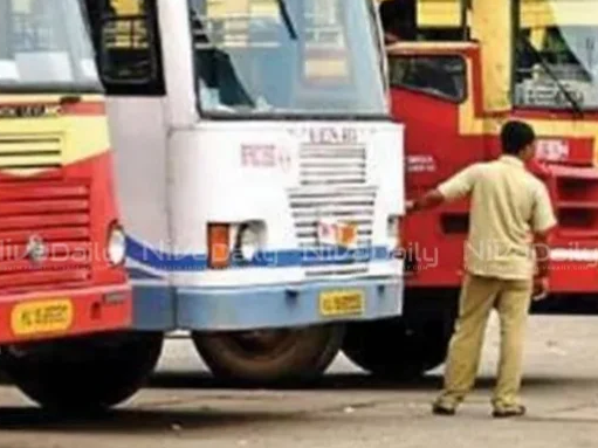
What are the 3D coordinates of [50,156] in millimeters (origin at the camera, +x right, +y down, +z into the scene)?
(-1181, -323, 16831)

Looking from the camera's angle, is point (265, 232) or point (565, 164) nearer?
point (265, 232)

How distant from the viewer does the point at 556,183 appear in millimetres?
22558

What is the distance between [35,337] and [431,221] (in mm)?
5984

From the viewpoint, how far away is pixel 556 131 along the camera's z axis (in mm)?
22525

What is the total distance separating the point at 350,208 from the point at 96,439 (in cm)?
205

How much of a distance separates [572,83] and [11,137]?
6.97 meters

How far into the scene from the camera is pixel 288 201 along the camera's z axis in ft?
62.2

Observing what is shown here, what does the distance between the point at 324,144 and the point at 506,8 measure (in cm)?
347

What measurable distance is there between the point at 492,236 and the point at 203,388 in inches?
148

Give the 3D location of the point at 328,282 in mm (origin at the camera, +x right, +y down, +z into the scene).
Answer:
(161, 322, 19403)

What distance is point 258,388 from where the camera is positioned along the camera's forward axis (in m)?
22.5

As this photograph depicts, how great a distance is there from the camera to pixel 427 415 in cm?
2029

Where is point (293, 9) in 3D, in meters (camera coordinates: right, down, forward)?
(-0.03, -1.18, 19.37)

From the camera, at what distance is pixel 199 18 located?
18.8m

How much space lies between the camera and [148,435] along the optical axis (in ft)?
62.2

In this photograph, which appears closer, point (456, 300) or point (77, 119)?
point (77, 119)

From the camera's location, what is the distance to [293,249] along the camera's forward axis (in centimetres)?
1908

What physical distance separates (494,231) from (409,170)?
2.47 metres

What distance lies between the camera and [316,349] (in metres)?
22.0
